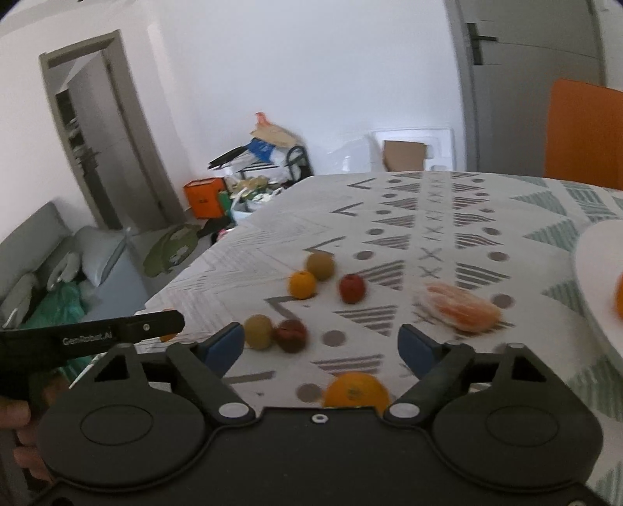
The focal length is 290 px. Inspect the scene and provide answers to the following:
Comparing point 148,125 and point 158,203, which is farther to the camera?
point 158,203

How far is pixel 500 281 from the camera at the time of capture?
20.9cm

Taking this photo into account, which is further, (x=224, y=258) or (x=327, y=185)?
(x=327, y=185)

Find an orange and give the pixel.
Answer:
(356, 389)

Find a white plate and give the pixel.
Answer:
[600, 273]

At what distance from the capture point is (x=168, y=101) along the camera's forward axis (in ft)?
6.764

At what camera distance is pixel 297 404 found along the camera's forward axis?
17.5 centimetres

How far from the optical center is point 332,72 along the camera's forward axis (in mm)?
1459

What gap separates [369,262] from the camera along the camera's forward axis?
270mm

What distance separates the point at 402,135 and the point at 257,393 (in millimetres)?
1613

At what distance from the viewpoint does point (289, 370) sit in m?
0.199

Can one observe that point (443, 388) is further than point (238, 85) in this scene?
No

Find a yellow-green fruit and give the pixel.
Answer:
(258,331)

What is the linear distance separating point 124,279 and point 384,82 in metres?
1.754

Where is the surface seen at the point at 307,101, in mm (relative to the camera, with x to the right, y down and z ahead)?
(-85, -982, 1641)

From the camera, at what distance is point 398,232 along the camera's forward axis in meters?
0.301

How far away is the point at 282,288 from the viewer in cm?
27.3

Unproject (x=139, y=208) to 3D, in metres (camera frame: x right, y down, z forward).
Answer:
(-1.877, -0.512, 2.566)

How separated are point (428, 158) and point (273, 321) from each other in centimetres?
155.3

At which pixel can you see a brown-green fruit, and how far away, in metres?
(320, 266), 0.264 metres

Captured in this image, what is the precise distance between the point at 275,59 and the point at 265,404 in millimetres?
1934

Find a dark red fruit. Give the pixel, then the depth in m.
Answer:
[290, 335], 0.207 m
